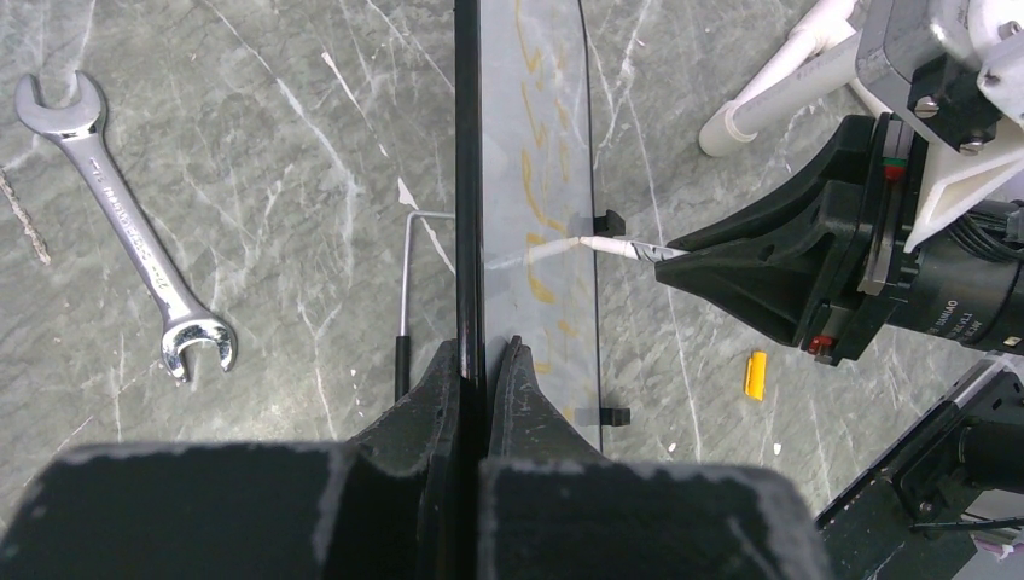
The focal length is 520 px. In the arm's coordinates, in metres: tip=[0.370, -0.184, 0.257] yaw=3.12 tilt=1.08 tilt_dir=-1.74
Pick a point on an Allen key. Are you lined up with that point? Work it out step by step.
Allen key: at (403, 291)
Where the gripper would land if it went straight down: (414, 371)
Gap right in the image ≈ -0.010 m
Gap up in the image ≈ 0.058 m
Image right, in the arm's axes = (cos(yaw), sin(yaw)) = (cos(3.12), sin(3.12)) = (-1.000, 0.022)
Image up, in the arm's axes = (-sin(yaw), cos(yaw)) = (-0.022, -1.000)
Move = gap right × image right + gap up × image up = -0.010 × (-1.000, 0.022) + 0.058 × (-0.022, -1.000) = (0.009, -0.058) m
Target = tip + move = (0.370, -0.184) + (0.009, -0.058) = (0.379, -0.242) m
Distance to move = √(0.009² + (-0.058)²) = 0.059 m
Lined up (within 0.02 m)? 0.059 ≥ 0.02, so no
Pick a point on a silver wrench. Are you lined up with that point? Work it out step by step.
Silver wrench: at (122, 218)
Where the gripper would land if it went straight down: (414, 371)
Gap right in the image ≈ -0.194 m
Gap up in the image ≈ 0.095 m
Image right, in the arm's axes = (cos(yaw), sin(yaw)) = (cos(3.12), sin(3.12)) = (-1.000, 0.022)
Image up, in the arm's axes = (-sin(yaw), cos(yaw)) = (-0.022, -1.000)
Move = gap right × image right + gap up × image up = -0.194 × (-1.000, 0.022) + 0.095 × (-0.022, -1.000) = (0.192, -0.099) m
Target = tip + move = (0.370, -0.184) + (0.192, -0.099) = (0.562, -0.283) m
Distance to move = √(0.192² + (-0.099)²) = 0.216 m
Lined up (within 0.02 m)? 0.216 ≥ 0.02, so no
